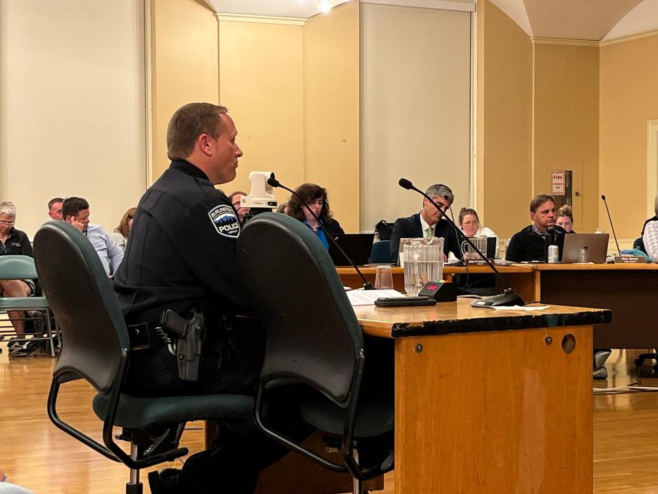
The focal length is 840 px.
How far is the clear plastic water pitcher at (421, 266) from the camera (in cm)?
247.5
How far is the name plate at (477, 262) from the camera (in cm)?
509.2
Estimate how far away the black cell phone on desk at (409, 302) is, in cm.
216.0
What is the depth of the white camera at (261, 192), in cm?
653.1
